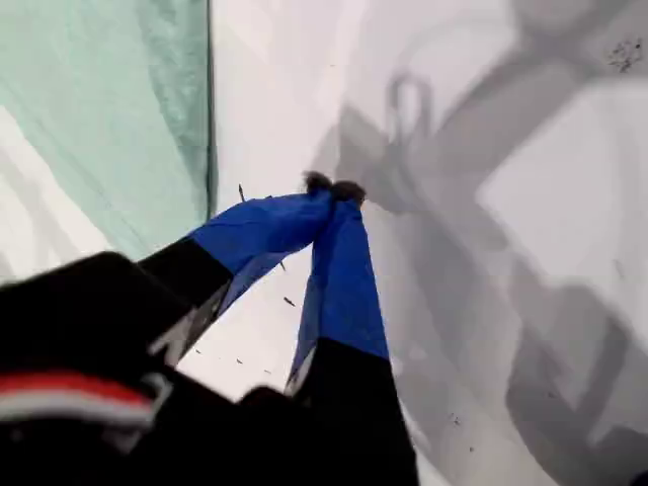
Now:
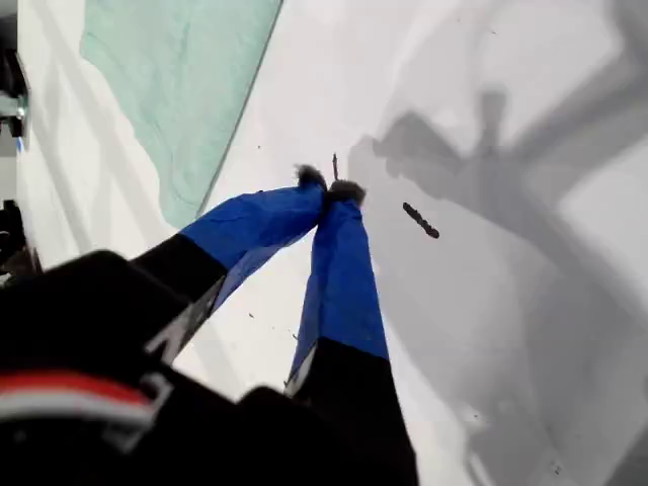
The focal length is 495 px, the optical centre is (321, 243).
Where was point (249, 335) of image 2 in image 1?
[195, 364]
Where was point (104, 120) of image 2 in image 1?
[35, 194]
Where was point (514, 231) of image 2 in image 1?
[381, 210]
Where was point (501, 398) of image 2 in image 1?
[402, 354]
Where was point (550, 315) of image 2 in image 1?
[420, 272]
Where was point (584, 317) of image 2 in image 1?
[442, 266]
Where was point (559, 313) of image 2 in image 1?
[425, 268]
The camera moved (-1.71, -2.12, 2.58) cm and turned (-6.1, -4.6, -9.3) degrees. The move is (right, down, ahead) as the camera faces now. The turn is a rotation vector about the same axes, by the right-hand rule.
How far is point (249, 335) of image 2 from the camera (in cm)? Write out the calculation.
Same point in image 1: (195, 364)
Lens distortion: small
Corrected for the turn = (195, 364) rotated by (6.1, 4.6, 9.3) degrees = (225, 290)
Disparity in y = 290 - 335 = -45 px
Pixels from centre = 290 - 243 = 47 px
Depth = (focal length · move down - pixels from centre · move ahead) / disparity = (495 · (-2.12) - 47 · 2.58) / (-45) = (-1049.4 - 121.26) / (-45) = -1170.66 / (-45) = 26.0 cm
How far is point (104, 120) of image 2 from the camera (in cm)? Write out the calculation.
Same point in image 1: (35, 194)
Lens distortion: small
Corrected for the turn = (35, 194) rotated by (6.1, 4.6, 9.3) degrees = (96, 102)
Disparity in y = 102 - 120 = -18 px
Pixels from centre = 102 - 243 = -141 px
Depth = (focal length · move down - pixels from centre · move ahead) / disparity = (495 · (-2.12) - (-141) · 2.58) / (-18) = (-1049.4 - (-363.78)) / (-18) = -685.62 / (-18) = 38.1 cm
